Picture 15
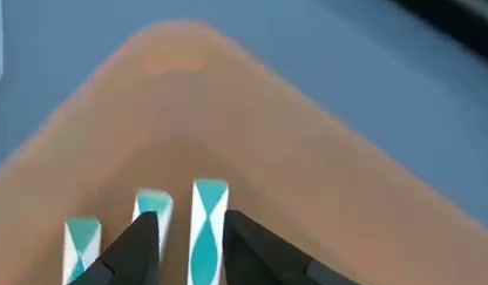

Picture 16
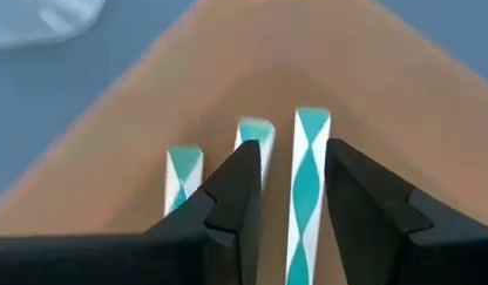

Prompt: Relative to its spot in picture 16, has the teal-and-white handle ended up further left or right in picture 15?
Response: left

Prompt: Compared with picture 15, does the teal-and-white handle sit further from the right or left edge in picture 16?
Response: left

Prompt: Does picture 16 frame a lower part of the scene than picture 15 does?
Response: yes

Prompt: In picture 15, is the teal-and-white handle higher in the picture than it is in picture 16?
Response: no

